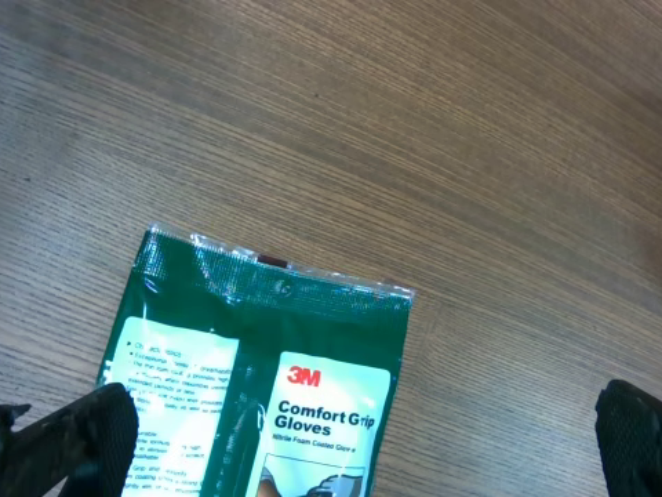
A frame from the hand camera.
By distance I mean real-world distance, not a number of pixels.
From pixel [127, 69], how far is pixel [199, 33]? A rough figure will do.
4 cm.
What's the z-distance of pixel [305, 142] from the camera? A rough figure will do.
24 cm.
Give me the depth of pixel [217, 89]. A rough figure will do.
24 cm.
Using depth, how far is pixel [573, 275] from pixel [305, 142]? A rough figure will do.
19 cm.
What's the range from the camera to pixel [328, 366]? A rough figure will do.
22 cm.
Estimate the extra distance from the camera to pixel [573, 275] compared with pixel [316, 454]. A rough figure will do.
6 cm.
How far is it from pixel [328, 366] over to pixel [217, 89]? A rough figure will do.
15 cm.
